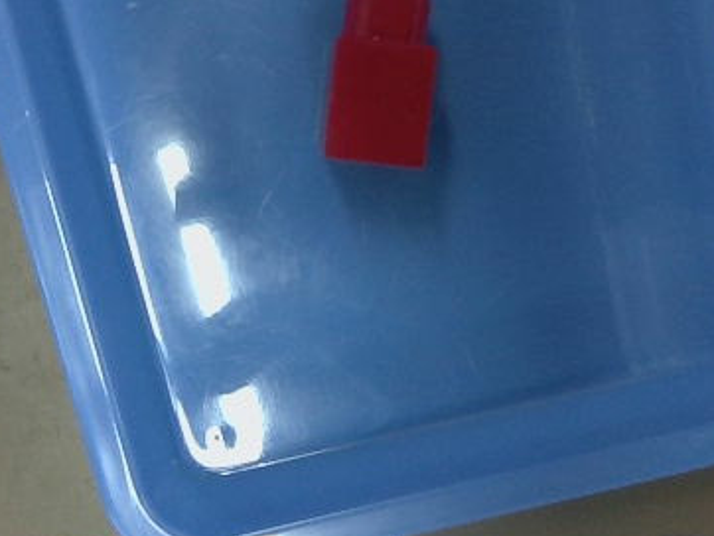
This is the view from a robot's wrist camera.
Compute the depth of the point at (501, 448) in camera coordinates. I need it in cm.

32.3 cm

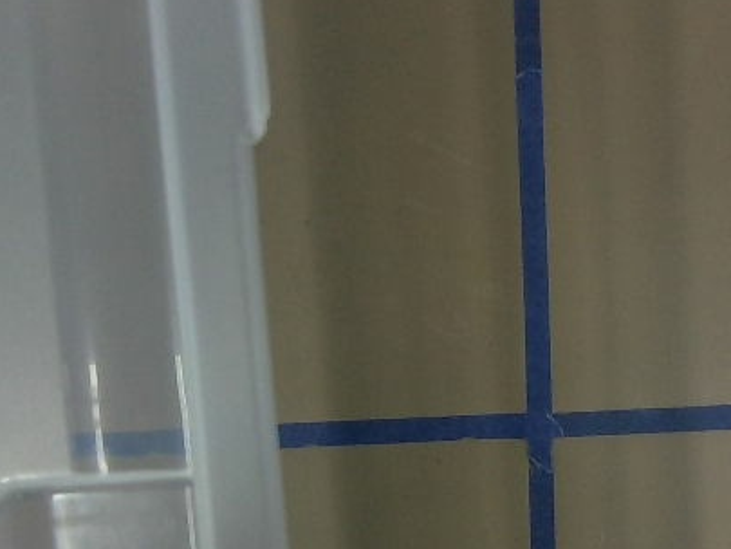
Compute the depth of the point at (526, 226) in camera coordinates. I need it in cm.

32.4 cm

